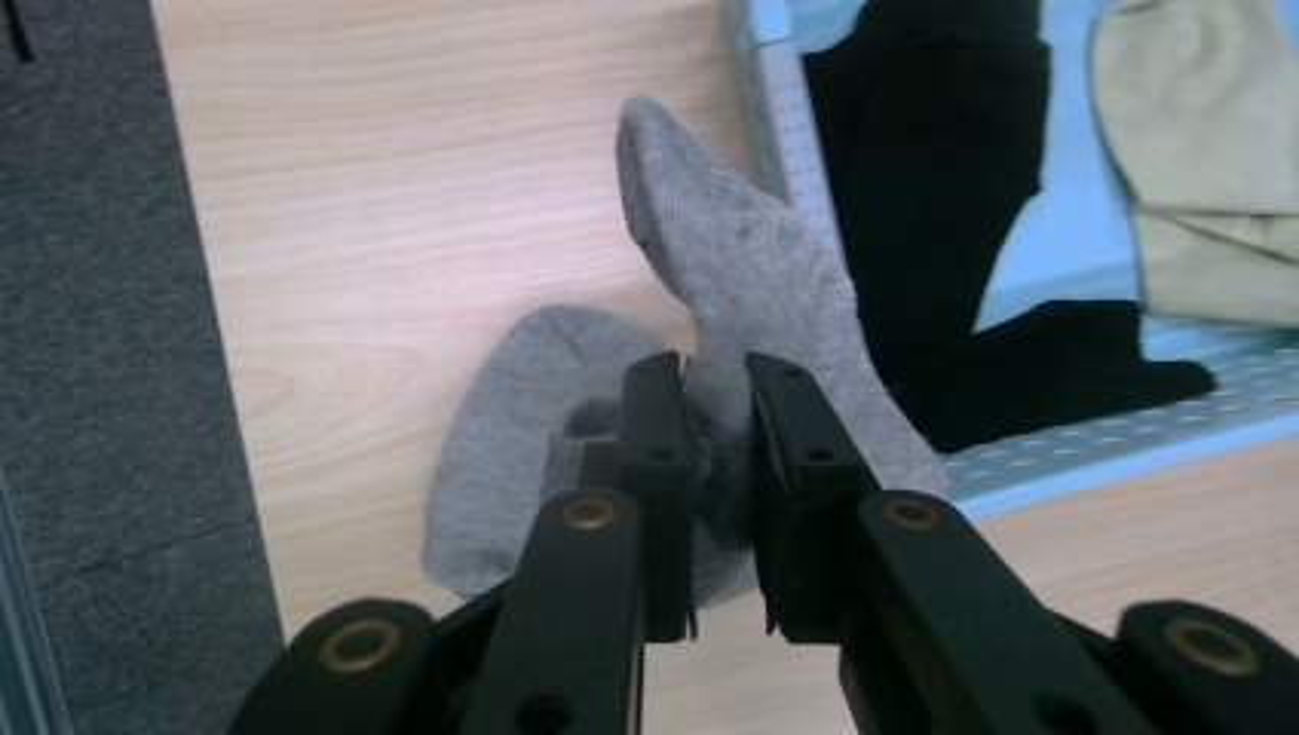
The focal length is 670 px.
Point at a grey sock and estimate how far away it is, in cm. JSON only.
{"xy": [537, 405], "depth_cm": 25.3}
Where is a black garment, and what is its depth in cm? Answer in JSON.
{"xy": [932, 84], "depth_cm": 25.3}
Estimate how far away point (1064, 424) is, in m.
0.240
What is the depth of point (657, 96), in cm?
26.3
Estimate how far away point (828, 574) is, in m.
0.080
